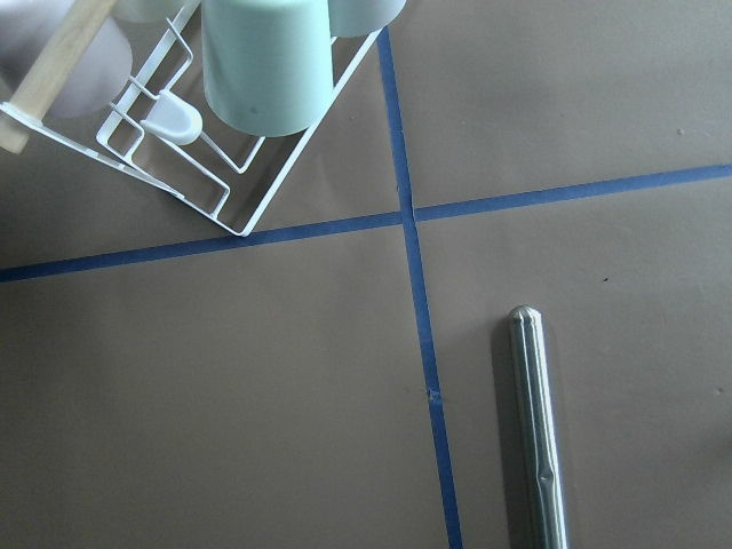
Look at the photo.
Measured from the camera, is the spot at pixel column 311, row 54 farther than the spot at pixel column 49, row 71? Yes.
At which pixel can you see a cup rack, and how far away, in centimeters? column 174, row 119, 24 centimeters
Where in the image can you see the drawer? The camera can't see the drawer from here.
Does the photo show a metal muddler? Yes.
